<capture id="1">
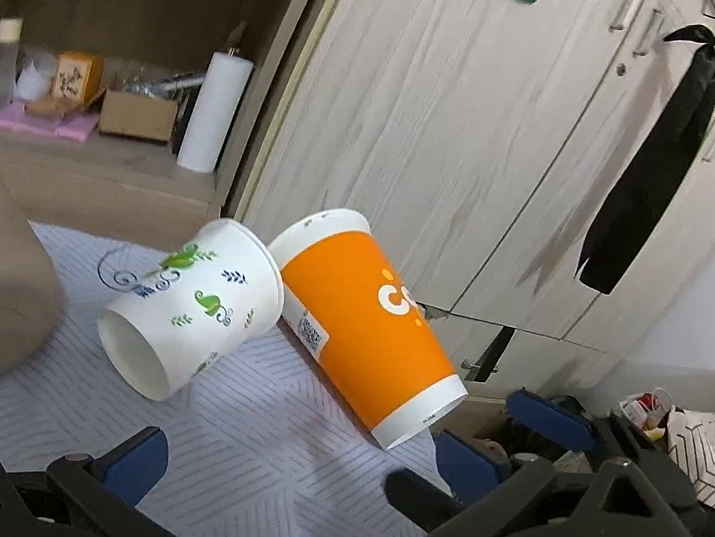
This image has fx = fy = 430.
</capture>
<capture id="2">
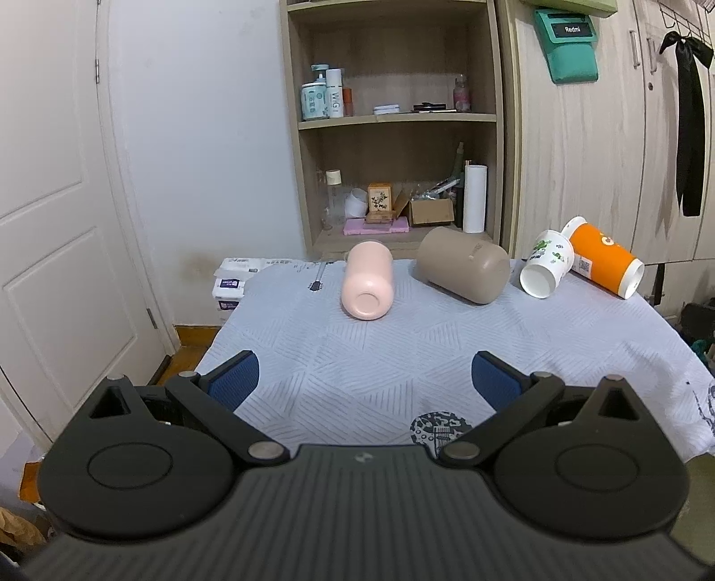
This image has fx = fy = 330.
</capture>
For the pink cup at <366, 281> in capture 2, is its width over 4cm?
Yes

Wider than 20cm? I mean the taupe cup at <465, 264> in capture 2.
No

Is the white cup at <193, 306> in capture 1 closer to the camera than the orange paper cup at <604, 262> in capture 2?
Yes

